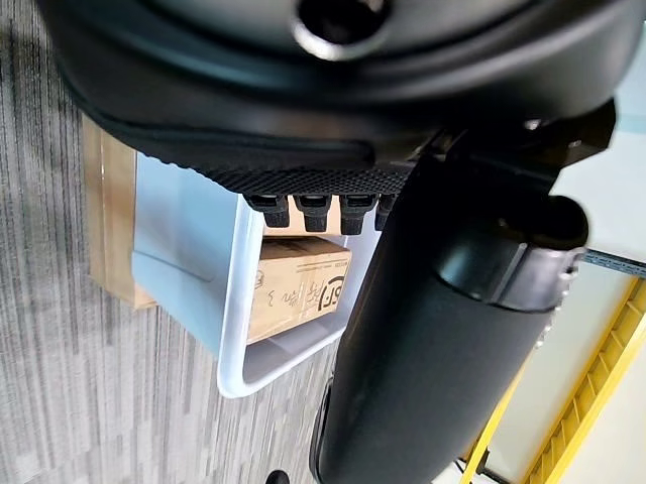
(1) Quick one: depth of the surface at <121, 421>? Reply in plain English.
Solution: The surface at <121, 421> is at a depth of 76.7 centimeters.
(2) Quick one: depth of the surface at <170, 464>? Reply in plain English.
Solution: The surface at <170, 464> is at a depth of 97.0 centimeters.
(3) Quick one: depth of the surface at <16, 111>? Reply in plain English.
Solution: The surface at <16, 111> is at a depth of 44.5 centimeters.
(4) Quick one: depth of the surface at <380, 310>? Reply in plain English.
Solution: The surface at <380, 310> is at a depth of 6.2 centimeters.
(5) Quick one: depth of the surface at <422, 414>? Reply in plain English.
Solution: The surface at <422, 414> is at a depth of 6.5 centimeters.
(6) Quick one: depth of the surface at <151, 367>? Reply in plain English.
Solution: The surface at <151, 367> is at a depth of 79.8 centimeters.
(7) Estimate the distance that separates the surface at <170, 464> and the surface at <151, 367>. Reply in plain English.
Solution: The straight-line distance between the surface at <170, 464> and the surface at <151, 367> is 40.8 centimeters.
